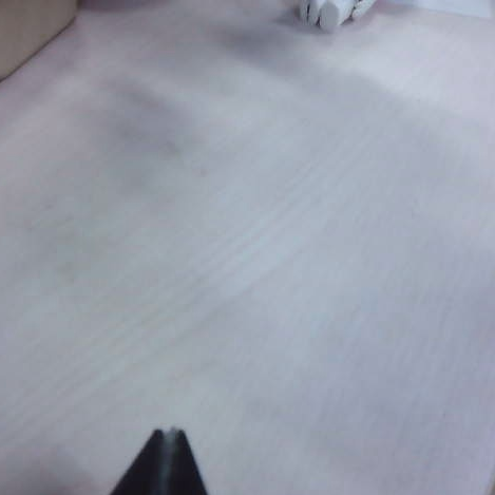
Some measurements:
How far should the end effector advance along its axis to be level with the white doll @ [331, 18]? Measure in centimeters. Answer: 20.5cm
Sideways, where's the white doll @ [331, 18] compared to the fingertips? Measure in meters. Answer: 0.064m to the right
